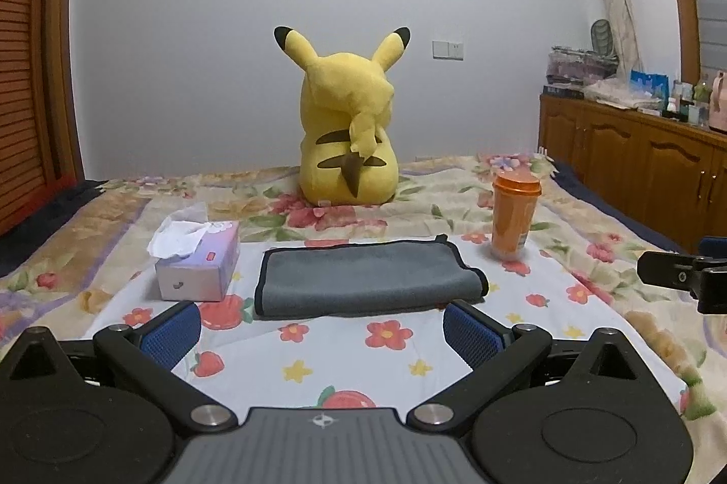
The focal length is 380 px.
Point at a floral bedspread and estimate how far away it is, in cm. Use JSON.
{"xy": [68, 281], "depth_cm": 51.8}
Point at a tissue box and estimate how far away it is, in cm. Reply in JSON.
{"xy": [201, 276], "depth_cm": 47.2}
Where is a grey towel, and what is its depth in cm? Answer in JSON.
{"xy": [398, 276], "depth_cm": 51.7}
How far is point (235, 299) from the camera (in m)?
0.491
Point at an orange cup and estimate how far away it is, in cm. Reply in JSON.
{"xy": [517, 191], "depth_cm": 52.7}
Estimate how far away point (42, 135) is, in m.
0.766
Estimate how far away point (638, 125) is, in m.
1.121
